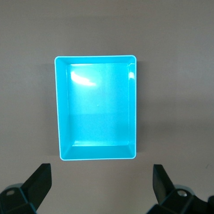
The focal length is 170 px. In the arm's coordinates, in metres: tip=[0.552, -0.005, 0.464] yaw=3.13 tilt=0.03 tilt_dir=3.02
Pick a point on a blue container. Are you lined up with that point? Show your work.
Blue container: at (60, 111)
Going straight down, the gripper lands at: (106, 114)
Offset right in the picture ≈ -0.142 m
Offset up in the picture ≈ 0.023 m
Picture right, in the arm's axes = (cos(yaw), sin(yaw)) = (cos(3.13), sin(3.13)) = (-1.000, 0.012)
Picture up, in the arm's axes = (-sin(yaw), cos(yaw)) = (-0.012, -1.000)
Move = offset right × picture right + offset up × picture up = -0.142 × (-1.000, 0.012) + 0.023 × (-0.012, -1.000) = (0.142, -0.025) m
Target = tip + move = (0.552, -0.005) + (0.142, -0.025) = (0.694, -0.030) m
Distance to move = √(0.142² + (-0.025)²) = 0.144 m
Lined up (within 0.02 m)? 0.144 ≥ 0.02, so no
